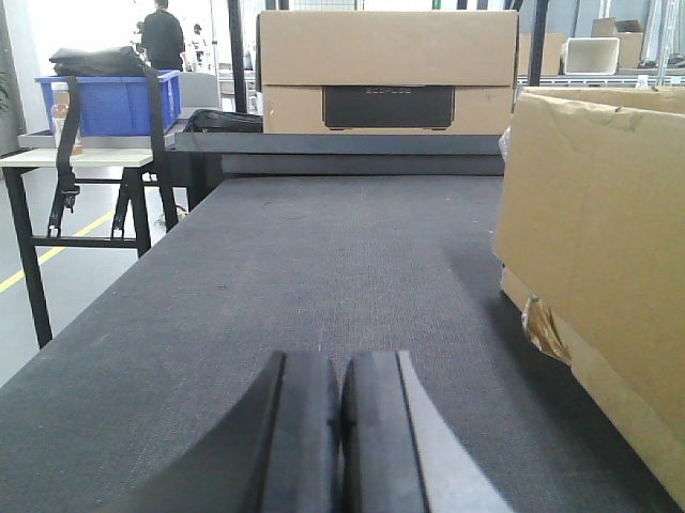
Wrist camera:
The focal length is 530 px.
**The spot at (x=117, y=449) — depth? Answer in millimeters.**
Around 326 millimetres

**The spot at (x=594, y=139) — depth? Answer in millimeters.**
Around 341 millimetres

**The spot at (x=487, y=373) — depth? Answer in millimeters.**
Around 393 millimetres

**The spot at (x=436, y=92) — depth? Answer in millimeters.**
Around 974 millimetres

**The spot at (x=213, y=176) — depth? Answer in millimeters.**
Around 1101 millimetres

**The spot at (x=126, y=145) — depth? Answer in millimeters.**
Around 1453 millimetres

